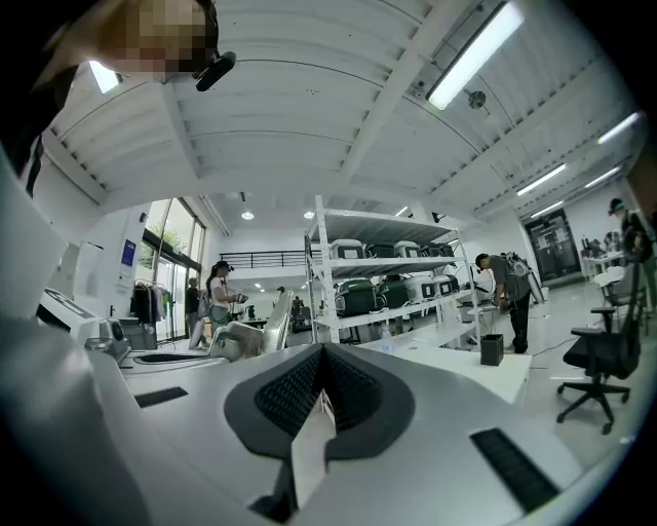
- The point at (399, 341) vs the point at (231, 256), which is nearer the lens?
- The point at (399, 341).
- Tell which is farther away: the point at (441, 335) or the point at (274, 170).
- The point at (274, 170).
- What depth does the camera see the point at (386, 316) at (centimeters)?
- 104 cm.
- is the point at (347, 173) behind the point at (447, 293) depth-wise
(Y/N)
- Y.
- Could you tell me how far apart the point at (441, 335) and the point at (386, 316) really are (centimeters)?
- 89 cm.
